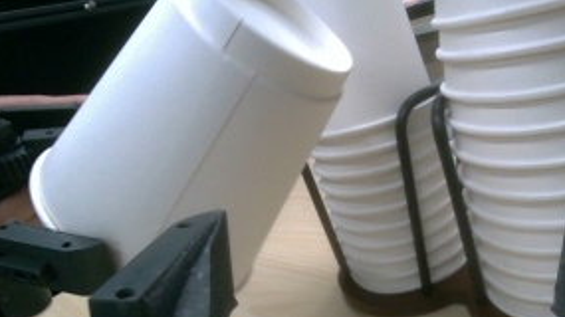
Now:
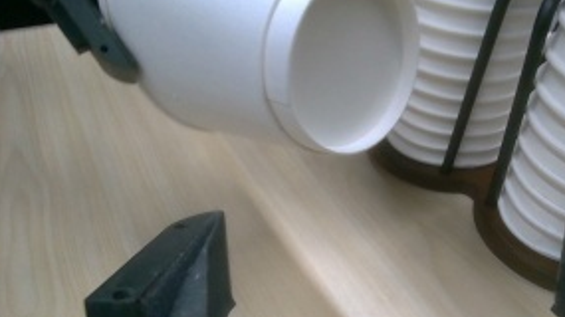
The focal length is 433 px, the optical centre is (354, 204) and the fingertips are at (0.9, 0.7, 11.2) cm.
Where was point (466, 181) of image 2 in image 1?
[450, 290]
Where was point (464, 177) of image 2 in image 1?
[447, 288]
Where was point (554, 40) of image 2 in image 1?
[457, 144]
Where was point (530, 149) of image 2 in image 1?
[488, 236]
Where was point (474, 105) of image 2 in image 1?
[422, 222]
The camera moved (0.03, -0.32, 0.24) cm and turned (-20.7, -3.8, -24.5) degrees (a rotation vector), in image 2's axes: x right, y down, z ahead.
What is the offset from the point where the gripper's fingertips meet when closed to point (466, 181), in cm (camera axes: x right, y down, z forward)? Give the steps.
Match in image 1: (450, 290)
Lens distortion: small
With the camera's turn undone = (450, 290) rotated by (20.7, 3.8, 24.5) degrees = (466, 175)
Parallax in y = 175 - 181 = -6 px, too small to triangulate
Depth by eye ≈ 26.4 cm
Right of the camera = (x - centre x) × depth / focal length = (466 - 354) × 26.4 / 433 = 6.8 cm
Down from the camera = (y - centre y) × depth / focal length = (181 - 204) × 26.4 / 433 = -1.4 cm
Offset = (right, down, depth) - fingertips = (6.8, -1.4, 26.4) - (0.9, 0.7, 11.2) = (5.9, -2.1, 15.2) cm
Would the fingertips close on that exact spot? no
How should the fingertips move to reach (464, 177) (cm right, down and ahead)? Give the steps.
Match in image 1: (447, 288)
Lens distortion: small
With the camera's turn undone = (447, 288) rotated by (20.7, 3.8, 24.5) degrees = (465, 172)
Parallax in y = 172 - 177 = -5 px, too small to triangulate
Depth by eye ≈ 26.6 cm
Right of the camera = (x - centre x) × depth / focal length = (464 - 354) × 26.6 / 433 = 6.8 cm
Down from the camera = (y - centre y) × depth / focal length = (177 - 204) × 26.6 / 433 = -1.7 cm
Offset = (right, down, depth) - fingertips = (6.8, -1.7, 26.6) - (0.9, 0.7, 11.2) = (5.9, -2.4, 15.4) cm
Would the fingertips close on that exact spot? no
